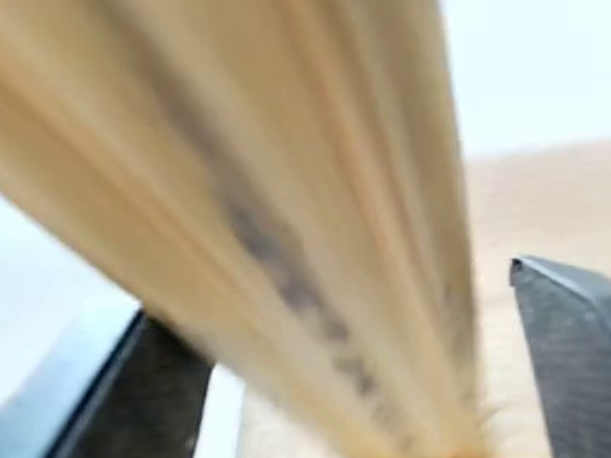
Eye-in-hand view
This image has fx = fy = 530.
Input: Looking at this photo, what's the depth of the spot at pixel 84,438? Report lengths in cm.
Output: 6.2 cm.
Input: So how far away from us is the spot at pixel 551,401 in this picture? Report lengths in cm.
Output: That's 7.7 cm.
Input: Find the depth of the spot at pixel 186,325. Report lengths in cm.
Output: It's about 7.6 cm away.
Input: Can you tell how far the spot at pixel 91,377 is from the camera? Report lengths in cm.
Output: Roughly 6.6 cm.
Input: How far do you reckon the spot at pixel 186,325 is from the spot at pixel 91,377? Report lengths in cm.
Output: Estimated: 1.4 cm.
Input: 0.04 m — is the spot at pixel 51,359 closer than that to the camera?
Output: Nope
